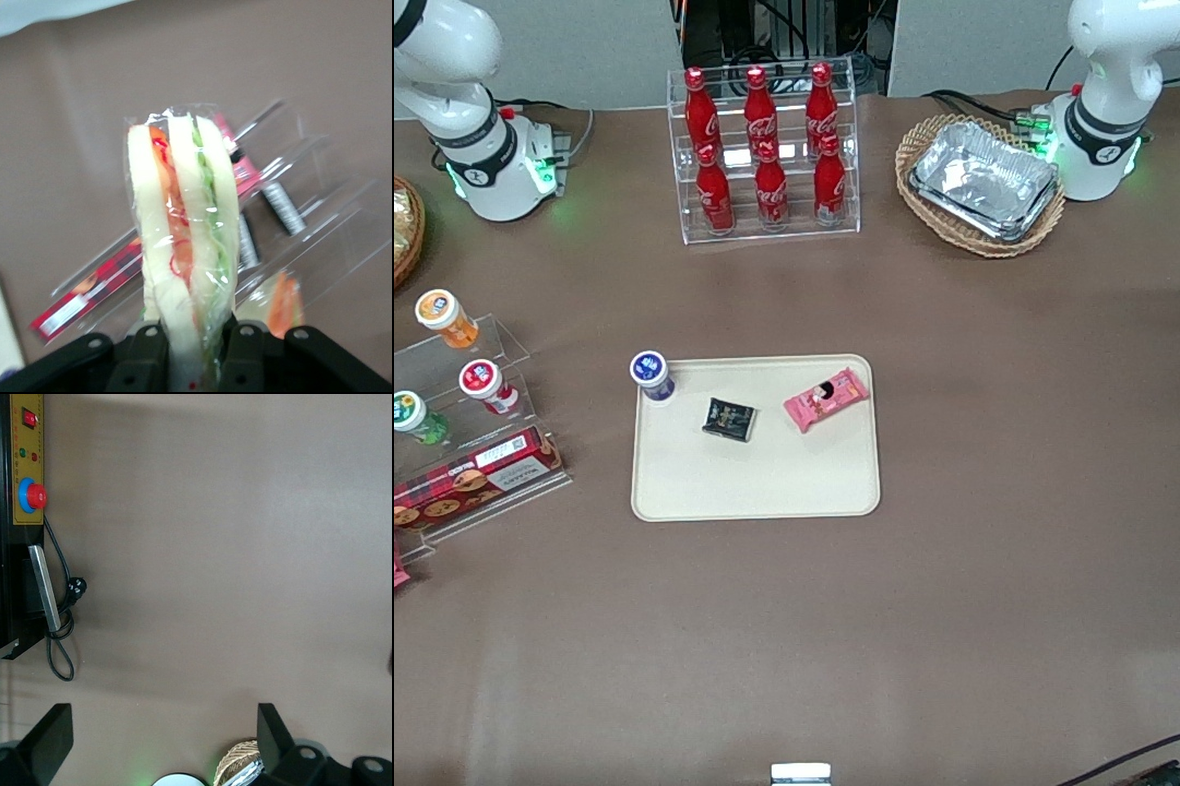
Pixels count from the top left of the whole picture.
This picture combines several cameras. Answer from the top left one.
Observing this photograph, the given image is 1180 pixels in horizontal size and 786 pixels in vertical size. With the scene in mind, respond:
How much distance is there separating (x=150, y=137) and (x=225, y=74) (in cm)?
41.8

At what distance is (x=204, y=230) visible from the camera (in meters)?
0.135

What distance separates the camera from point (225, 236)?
135 millimetres

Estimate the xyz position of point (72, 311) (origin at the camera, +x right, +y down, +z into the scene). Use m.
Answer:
(-0.179, 0.169, 0.473)

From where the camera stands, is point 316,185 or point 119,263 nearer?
point 119,263

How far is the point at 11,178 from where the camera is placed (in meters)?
0.579

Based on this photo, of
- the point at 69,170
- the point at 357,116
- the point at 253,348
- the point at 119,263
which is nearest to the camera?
the point at 253,348

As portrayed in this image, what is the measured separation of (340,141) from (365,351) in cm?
38.7

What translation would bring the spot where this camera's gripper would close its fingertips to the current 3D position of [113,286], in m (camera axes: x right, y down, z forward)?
(-0.121, 0.077, 0.309)

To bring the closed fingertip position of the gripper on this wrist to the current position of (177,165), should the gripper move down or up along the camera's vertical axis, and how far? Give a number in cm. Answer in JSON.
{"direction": "up", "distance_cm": 6.7}

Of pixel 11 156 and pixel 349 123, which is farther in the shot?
pixel 11 156

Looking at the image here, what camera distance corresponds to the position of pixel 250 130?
1.746 ft

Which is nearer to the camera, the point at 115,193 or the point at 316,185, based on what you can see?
the point at 316,185

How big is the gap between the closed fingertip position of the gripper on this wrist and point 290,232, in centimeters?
27.5

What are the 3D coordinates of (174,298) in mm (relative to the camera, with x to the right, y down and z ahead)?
(-8, 40, 123)

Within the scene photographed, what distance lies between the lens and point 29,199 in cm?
58.0

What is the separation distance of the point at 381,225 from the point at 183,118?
498 millimetres

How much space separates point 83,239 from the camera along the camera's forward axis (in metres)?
0.578

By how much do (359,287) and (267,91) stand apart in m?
0.381

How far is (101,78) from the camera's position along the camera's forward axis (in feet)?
1.800

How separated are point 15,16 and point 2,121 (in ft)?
0.580

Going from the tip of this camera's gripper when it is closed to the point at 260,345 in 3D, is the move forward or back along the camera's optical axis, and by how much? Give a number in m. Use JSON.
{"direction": "back", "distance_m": 0.056}

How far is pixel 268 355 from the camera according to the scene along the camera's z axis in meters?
0.095

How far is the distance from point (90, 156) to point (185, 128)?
0.443 meters

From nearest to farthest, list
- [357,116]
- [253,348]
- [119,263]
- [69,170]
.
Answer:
[253,348] → [119,263] → [357,116] → [69,170]

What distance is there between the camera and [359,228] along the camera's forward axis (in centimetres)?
53.0

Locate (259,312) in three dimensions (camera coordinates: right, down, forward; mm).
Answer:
(72, 131, 350)
